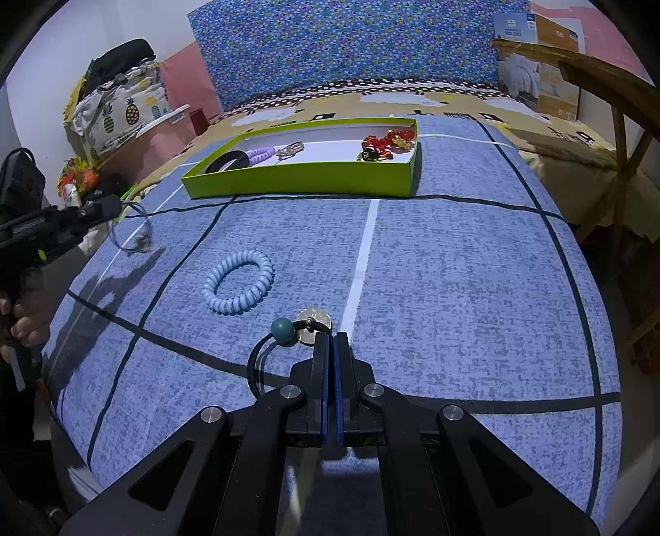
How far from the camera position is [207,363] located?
0.435 ft

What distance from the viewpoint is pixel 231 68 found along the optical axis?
3.445 ft

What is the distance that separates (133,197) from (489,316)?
1.017m

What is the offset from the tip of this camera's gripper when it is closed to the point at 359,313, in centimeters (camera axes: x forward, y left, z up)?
(1.0, -1.6, 1.6)

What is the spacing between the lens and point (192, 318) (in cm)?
15.7

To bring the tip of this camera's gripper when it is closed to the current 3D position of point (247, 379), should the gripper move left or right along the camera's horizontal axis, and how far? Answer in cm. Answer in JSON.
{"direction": "left", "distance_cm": 4.4}

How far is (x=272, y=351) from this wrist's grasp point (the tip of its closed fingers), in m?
0.032

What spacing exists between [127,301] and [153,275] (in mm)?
38

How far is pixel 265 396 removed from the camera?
75 millimetres

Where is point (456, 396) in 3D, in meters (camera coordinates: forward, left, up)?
(0.097, -0.060, -0.056)

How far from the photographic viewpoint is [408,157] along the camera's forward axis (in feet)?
0.831

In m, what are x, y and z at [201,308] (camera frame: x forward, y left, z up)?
(0.162, 0.089, -0.022)

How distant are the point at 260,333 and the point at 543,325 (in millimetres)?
168

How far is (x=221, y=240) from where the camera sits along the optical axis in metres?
0.210

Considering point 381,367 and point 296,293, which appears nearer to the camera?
point 381,367

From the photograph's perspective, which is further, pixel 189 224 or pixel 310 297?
pixel 189 224

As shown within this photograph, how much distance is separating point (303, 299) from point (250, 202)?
0.468 feet

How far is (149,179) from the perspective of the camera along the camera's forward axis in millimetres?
671

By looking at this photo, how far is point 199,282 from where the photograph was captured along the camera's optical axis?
7.10 inches

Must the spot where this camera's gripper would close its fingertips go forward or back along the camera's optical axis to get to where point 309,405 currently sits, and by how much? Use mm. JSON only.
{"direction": "back", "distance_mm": 55}

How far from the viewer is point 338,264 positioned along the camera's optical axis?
0.167m

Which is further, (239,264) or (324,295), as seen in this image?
(239,264)

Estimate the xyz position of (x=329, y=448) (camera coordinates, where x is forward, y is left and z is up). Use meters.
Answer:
(0.093, -0.001, -0.076)

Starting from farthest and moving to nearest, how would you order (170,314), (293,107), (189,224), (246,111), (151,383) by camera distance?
(246,111), (293,107), (189,224), (170,314), (151,383)

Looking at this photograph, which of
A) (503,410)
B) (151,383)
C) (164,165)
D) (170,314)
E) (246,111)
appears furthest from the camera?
(246,111)

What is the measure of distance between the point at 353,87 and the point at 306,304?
1315 millimetres

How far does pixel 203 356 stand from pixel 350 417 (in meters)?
0.106
